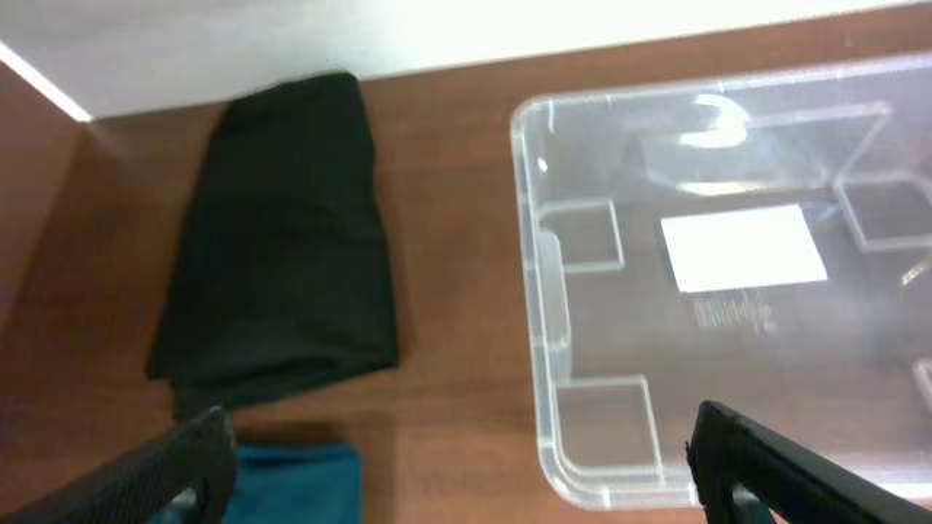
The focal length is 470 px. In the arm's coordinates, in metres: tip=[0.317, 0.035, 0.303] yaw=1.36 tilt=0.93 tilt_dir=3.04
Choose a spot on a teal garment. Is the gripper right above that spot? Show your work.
Teal garment: at (299, 482)
Going straight down, the gripper lands at: (519, 483)
Gap right in the picture: about -0.161 m
Gap up in the picture: about -0.002 m
Picture right, in the arm's axes = (cos(yaw), sin(yaw)) = (cos(1.36), sin(1.36)) = (0.209, 0.978)
Picture up, in the arm's axes = (-sin(yaw), cos(yaw)) = (-0.978, 0.209)
Move = gap right * picture right + gap up * picture up = -0.161 * (0.209, 0.978) + (-0.002) * (-0.978, 0.209) = (-0.032, -0.158) m
Target = tip + move = (0.317, 0.035) + (-0.032, -0.158) = (0.285, -0.123) m
Distance to move = sqrt((-0.032)^2 + (-0.158)^2) = 0.161 m
Lined up (within 0.02 m)? 0.161 >= 0.02, so no
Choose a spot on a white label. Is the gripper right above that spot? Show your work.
White label: at (746, 248)
Going straight down, the gripper lands at: (519, 483)
Gap right in the picture: about 0.211 m
Gap up in the picture: about 0.193 m
Picture right, in the arm's axes = (cos(yaw), sin(yaw)) = (cos(1.36), sin(1.36)) = (0.209, 0.978)
Picture up, in the arm's axes = (-sin(yaw), cos(yaw)) = (-0.978, 0.209)
Move = gap right * picture right + gap up * picture up = 0.211 * (0.209, 0.978) + 0.193 * (-0.978, 0.209) = (-0.145, 0.247) m
Target = tip + move = (0.317, 0.035) + (-0.145, 0.247) = (0.172, 0.282) m
Distance to move = sqrt((-0.145)^2 + 0.247^2) = 0.286 m
Lined up (within 0.02 m)? 0.286 >= 0.02, so no
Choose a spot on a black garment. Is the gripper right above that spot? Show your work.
Black garment: at (277, 326)
Going straight down, the gripper lands at: (519, 483)
Gap right in the picture: about -0.201 m
Gap up in the picture: about 0.119 m
Picture right, in the arm's axes = (cos(yaw), sin(yaw)) = (cos(1.36), sin(1.36)) = (0.209, 0.978)
Picture up, in the arm's axes = (-sin(yaw), cos(yaw)) = (-0.978, 0.209)
Move = gap right * picture right + gap up * picture up = -0.201 * (0.209, 0.978) + 0.119 * (-0.978, 0.209) = (-0.158, -0.172) m
Target = tip + move = (0.317, 0.035) + (-0.158, -0.172) = (0.159, -0.137) m
Distance to move = sqrt((-0.158)^2 + (-0.172)^2) = 0.234 m
Lined up (within 0.02 m)? 0.234 >= 0.02, so no
